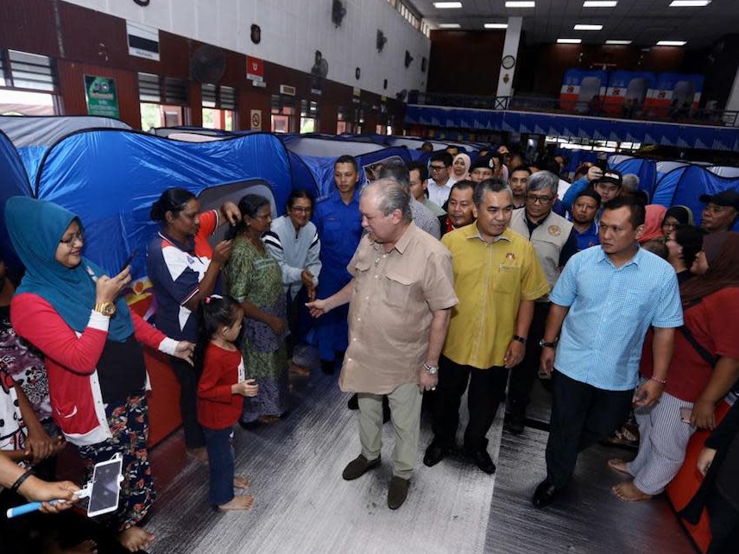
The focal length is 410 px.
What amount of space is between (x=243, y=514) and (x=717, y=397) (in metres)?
2.40

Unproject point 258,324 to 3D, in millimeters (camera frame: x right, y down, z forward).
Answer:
(-686, 290, 2535)

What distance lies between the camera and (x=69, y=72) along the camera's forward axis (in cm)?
520

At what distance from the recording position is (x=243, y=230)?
2489 mm

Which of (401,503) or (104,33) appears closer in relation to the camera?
(401,503)

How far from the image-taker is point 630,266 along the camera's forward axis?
1.92 m

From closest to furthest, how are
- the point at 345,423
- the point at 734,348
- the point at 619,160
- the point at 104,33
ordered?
the point at 734,348 < the point at 345,423 < the point at 104,33 < the point at 619,160

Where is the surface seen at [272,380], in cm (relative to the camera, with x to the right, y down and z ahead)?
(-63, 68, 268)

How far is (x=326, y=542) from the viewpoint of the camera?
201 cm

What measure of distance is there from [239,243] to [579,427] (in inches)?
83.3

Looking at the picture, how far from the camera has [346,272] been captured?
3.28 meters

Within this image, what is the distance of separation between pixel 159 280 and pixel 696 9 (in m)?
19.7

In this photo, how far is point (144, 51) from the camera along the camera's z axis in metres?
6.20

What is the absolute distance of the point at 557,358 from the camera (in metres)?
2.18

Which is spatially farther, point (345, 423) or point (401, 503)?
point (345, 423)

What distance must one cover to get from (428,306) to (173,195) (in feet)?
4.54

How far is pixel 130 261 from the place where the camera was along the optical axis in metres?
2.21

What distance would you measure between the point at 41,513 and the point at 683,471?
334cm

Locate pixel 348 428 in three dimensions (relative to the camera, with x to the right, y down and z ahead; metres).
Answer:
(-0.15, 1.04, 2.84)

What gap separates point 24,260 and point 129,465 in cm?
98

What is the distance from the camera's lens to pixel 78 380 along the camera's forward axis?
1.56 meters

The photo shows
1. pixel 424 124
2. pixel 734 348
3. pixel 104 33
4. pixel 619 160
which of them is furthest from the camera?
pixel 424 124

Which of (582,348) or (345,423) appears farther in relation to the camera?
(345,423)
